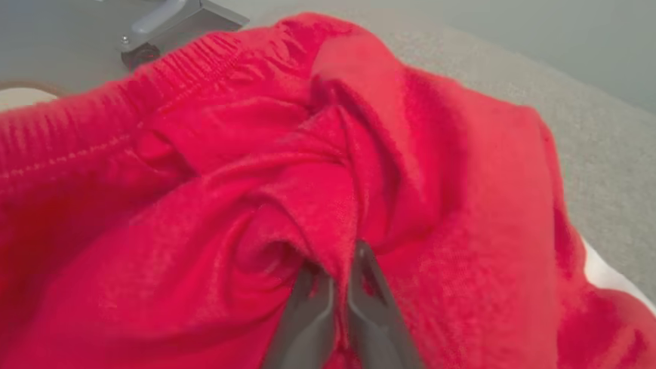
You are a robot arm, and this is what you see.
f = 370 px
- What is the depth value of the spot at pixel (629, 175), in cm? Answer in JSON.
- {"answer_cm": 18.3}
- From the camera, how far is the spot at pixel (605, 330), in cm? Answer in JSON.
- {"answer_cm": 10.1}
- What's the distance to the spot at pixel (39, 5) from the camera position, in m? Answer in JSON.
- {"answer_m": 0.843}
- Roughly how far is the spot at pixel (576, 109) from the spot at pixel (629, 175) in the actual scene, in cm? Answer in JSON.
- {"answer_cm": 5.4}
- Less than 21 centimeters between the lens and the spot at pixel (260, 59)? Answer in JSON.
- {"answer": true}
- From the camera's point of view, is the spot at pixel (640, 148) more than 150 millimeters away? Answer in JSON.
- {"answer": true}
